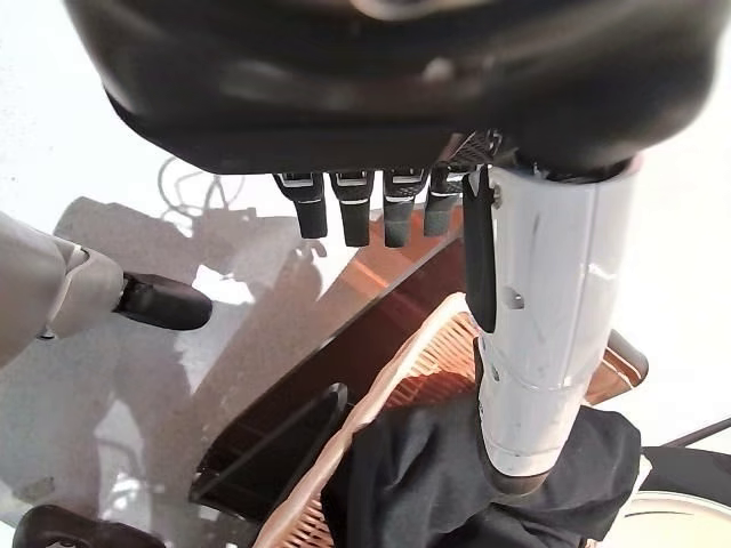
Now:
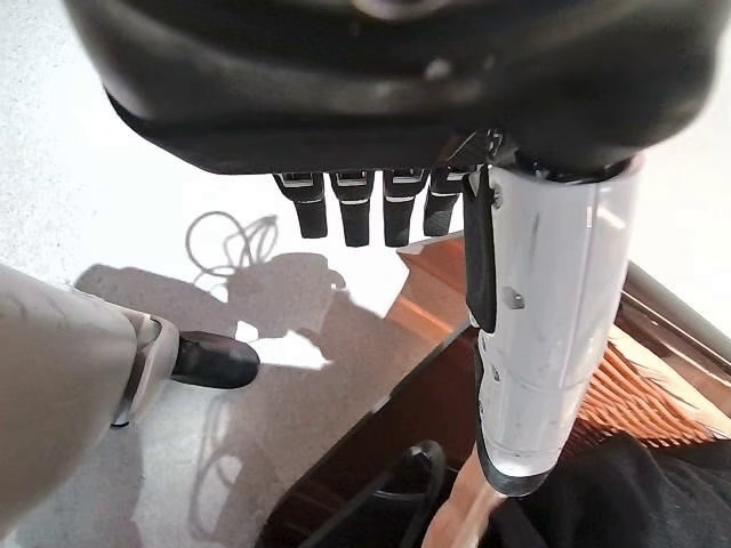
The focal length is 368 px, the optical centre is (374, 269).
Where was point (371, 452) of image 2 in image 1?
[303, 392]
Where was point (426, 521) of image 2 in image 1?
[323, 444]
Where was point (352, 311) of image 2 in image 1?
[307, 269]
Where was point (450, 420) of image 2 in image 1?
[368, 369]
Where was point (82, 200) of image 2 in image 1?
[39, 137]
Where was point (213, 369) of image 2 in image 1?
[166, 310]
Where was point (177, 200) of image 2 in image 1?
[137, 145]
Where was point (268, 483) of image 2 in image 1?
[215, 414]
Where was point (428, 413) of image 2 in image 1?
[351, 362]
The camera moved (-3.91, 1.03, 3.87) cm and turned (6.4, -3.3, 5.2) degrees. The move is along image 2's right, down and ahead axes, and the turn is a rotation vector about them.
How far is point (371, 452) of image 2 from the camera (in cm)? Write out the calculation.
In image 1: (303, 392)
Lens distortion: small
Corrected for the turn = (303, 392) rotated by (-6.4, 3.3, -5.2) degrees = (336, 444)
Disparity in x = 336 − 371 = -35 px
Pixels from centre = 336 − 374 = -38 px
Depth = (focal length × move right − pixels from centre × move ahead) / disparity = (368 × (-3.91) − (-38) × 3.87) / (-35) = (-1438.88 − (-147.06)) / (-35) = -1291.82 / (-35) = 36.9 cm
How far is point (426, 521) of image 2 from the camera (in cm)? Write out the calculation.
In image 1: (323, 444)
Lens distortion: small
Corrected for the turn = (323, 444) rotated by (-6.4, 3.3, -5.2) degrees = (361, 500)
Disparity in x = 361 − 426 = -65 px
Pixels from centre = 361 − 374 = -13 px
Depth = (focal length × move right − pixels from centre × move ahead) / disparity = (368 × (-3.91) − (-13) × 3.87) / (-65) = (-1438.88 − (-50.31)) / (-65) = -1388.57 / (-65) = 21.4 cm
